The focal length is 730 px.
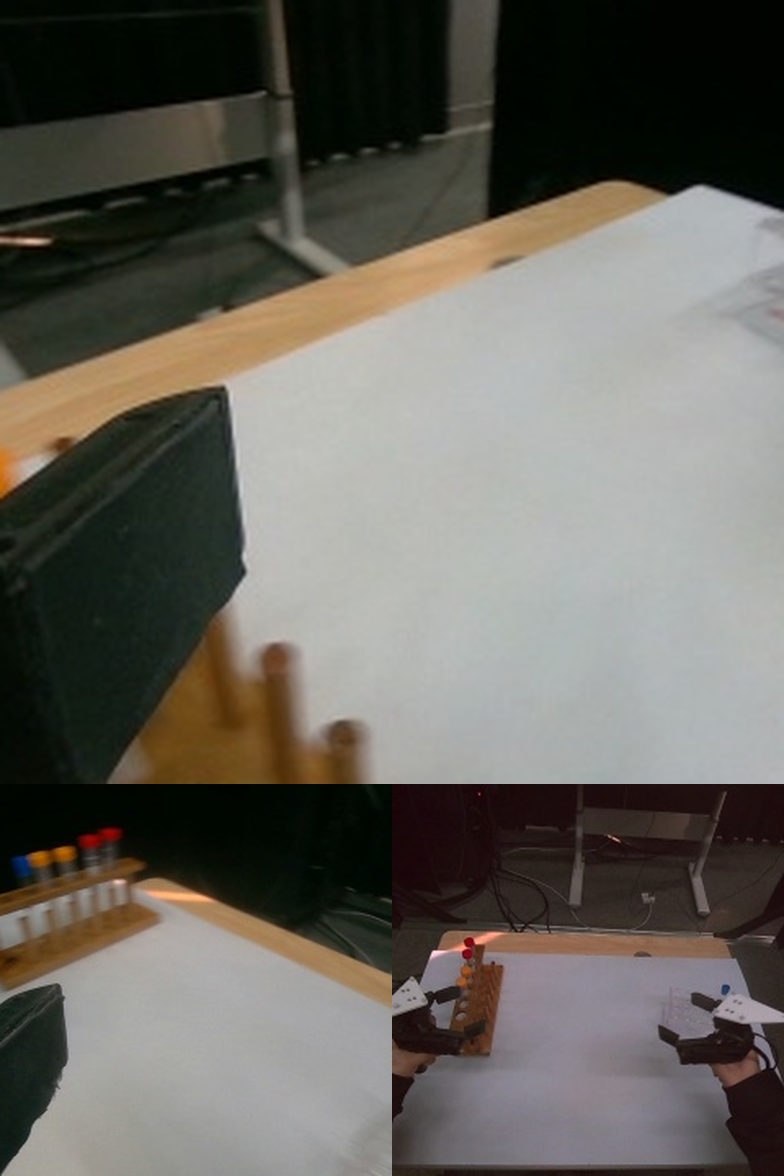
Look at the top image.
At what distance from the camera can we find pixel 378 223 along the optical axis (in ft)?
7.104

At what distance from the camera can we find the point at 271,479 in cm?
35.7

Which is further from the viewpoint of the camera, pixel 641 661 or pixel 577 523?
pixel 577 523

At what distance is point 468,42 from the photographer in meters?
2.704

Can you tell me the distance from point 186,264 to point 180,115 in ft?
1.263

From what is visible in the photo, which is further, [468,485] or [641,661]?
[468,485]

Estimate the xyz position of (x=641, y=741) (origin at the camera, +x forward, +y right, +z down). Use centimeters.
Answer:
(24.0, 8.5, 12.1)

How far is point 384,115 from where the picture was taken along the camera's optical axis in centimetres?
257.6

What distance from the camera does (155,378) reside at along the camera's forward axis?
46.2 cm

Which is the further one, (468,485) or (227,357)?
(227,357)

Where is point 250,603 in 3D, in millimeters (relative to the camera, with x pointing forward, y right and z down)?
(298, -53, 83)

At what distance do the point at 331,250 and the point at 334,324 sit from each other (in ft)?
5.094

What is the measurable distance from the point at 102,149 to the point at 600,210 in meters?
1.308

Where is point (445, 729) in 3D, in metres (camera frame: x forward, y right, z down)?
(0.251, 0.019, 0.115)

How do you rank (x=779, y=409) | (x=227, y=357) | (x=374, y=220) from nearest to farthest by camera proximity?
(x=779, y=409)
(x=227, y=357)
(x=374, y=220)

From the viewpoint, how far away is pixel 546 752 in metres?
0.240

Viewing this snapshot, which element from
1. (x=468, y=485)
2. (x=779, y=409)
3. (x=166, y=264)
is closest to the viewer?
(x=468, y=485)

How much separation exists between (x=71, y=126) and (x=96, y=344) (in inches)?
17.46

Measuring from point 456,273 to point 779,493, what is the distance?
309mm

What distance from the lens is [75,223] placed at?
214.0 centimetres

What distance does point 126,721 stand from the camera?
74 millimetres

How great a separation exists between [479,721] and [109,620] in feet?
0.691

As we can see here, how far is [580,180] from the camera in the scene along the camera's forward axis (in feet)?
5.183
